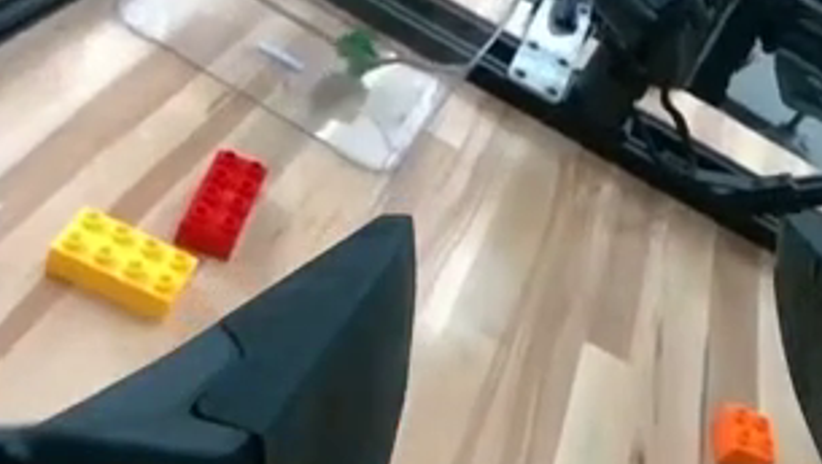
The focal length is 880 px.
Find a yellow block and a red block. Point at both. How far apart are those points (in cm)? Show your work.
Yellow block: pixel (109, 260), depth ≈ 42.9 cm
Red block: pixel (230, 190), depth ≈ 49.9 cm
Difference across the image ≈ 4.6 cm
Depth difference = 49.9 - 42.9 = 7.0 cm
Straight-line distance = √(difference across the image² + depth difference²) = √(4.6² + 7.0²) = 8.4 cm
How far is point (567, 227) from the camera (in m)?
0.643
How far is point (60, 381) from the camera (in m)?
0.394
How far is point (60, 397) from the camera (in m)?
0.389
